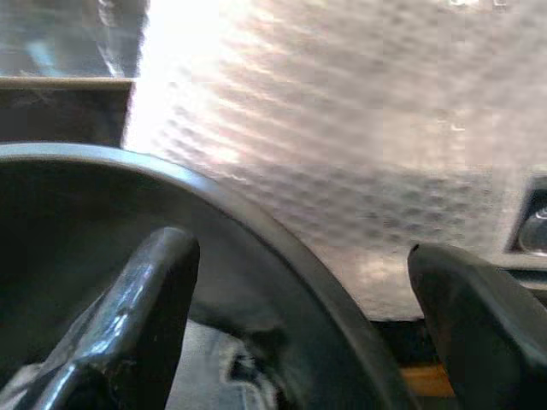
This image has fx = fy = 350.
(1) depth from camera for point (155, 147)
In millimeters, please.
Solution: 166
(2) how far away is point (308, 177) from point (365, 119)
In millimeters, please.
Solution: 33
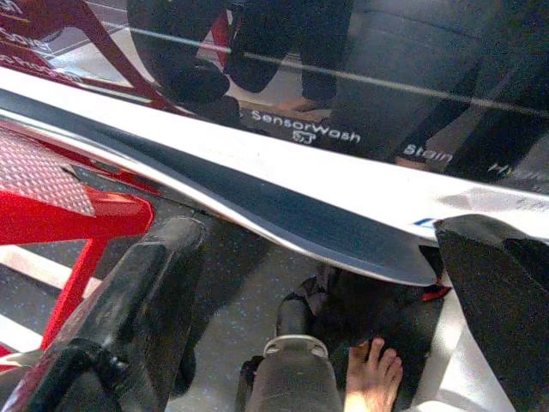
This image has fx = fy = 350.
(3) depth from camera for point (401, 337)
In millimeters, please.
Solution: 610
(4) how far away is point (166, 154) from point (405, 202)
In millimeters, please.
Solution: 90
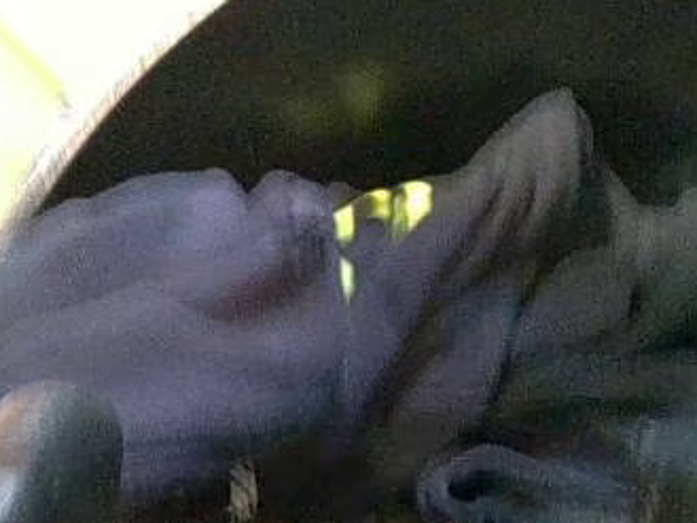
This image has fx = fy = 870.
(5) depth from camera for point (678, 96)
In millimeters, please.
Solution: 287
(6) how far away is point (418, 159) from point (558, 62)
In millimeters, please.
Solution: 57
